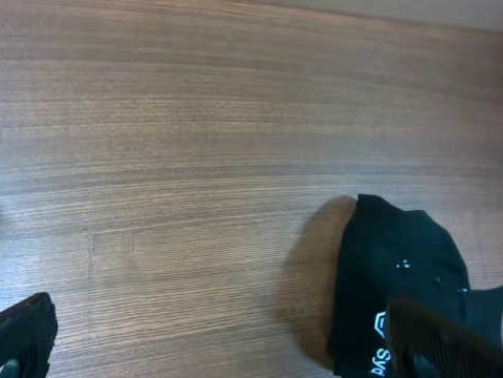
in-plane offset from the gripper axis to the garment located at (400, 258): right 17.2 cm, then down 13.1 cm
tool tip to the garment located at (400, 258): 29.1 cm
